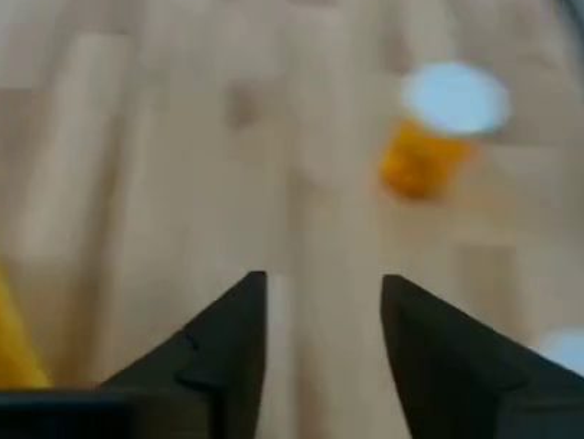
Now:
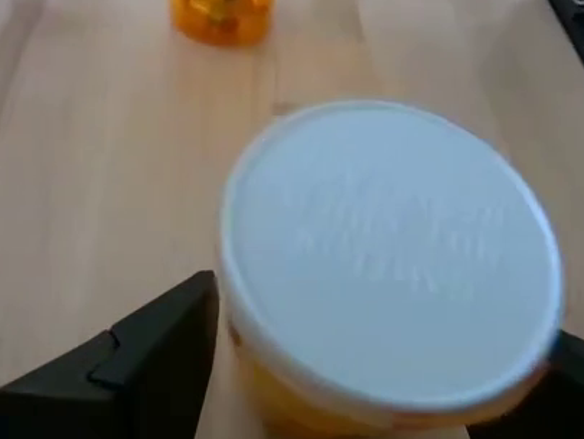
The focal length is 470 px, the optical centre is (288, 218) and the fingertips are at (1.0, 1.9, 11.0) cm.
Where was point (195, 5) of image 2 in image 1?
[409, 177]
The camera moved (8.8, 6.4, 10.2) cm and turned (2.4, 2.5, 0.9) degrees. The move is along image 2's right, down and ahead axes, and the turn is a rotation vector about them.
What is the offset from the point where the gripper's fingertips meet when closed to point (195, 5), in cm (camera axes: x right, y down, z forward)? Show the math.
Same point in image 1: (409, 177)
Lens distortion: small
With the camera's turn undone = (409, 177) rotated by (-2.4, -2.5, -0.9) degrees = (387, 195)
Disparity in x = 387 − 195 = 192 px
Pixels from centre = 387 − 288 = 99 px
Depth = (focal length × move right − pixels from centre × move ahead) / disparity = (470 × 8.8 − 99 × 10.2) / 192 = (4136 − 1009.8) / 192 = 3126.2 / 192 = 16.3 cm
Right of the camera = (x − centre x) × depth / focal length = (195 − 288) × 16.3 / 470 = -3.2 cm
Down from the camera = (y − centre y) × depth / focal length = (5 − 218) × 16.3 / 470 = -7.4 cm
Offset = (right, down, depth) − fingertips = (-3.2, -7.4, 16.3) − (1.0, 1.9, 11.0) = (-4.2, -9.3, 5.3) cm
Is that point where the fingertips would close? no
